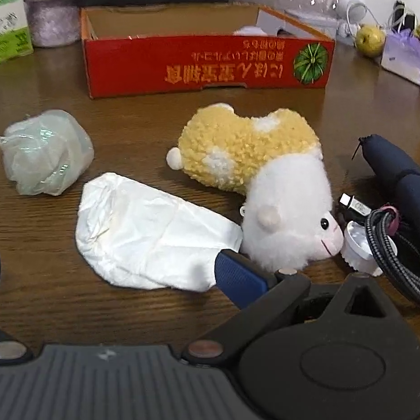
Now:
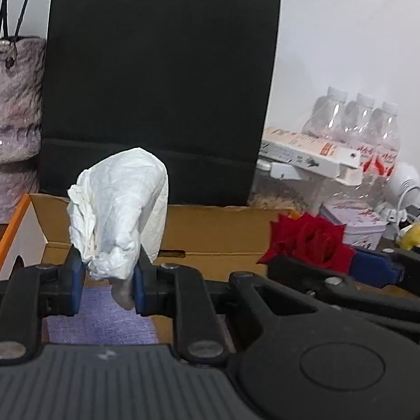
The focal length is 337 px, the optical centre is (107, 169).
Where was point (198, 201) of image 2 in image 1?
[195, 4]
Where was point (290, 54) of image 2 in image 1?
out of view
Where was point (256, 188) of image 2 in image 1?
out of view
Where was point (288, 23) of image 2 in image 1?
out of view
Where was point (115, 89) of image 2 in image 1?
out of view
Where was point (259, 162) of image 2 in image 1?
out of view
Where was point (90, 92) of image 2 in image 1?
out of view
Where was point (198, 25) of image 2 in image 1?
out of view
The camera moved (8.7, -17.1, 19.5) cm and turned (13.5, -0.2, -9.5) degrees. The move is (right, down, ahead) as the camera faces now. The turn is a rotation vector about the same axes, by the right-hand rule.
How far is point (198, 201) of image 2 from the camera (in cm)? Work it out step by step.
Match in image 1: (195, 4)
Lens distortion: too large to triangulate
Depth by eye ~ 39.3 cm
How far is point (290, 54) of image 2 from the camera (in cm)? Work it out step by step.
Match in image 1: out of view, so can't triangulate
Depth by eye ~ 42.2 cm
